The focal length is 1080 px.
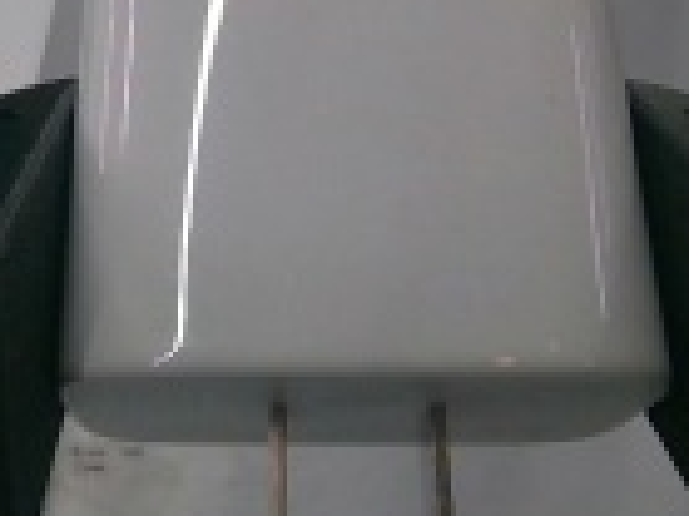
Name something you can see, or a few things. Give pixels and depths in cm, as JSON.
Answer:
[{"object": "white wall charger", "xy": [349, 156], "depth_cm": 9.3}]

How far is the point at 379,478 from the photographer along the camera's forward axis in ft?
0.610

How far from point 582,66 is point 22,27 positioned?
17.2 centimetres

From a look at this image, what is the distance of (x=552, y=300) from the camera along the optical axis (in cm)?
9.0

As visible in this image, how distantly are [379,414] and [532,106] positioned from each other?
30 mm

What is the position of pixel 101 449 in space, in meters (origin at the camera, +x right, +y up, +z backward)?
(-0.047, -0.036, -0.207)

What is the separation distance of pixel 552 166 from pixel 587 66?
0.43 inches

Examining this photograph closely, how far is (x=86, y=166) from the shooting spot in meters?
0.092

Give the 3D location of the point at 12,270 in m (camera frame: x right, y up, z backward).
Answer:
(-0.024, -0.001, -0.077)

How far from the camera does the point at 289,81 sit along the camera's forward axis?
3.75 inches

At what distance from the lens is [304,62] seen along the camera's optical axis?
96mm

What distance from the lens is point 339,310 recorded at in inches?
3.47

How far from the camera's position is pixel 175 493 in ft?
0.646

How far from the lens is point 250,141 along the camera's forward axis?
0.093 metres
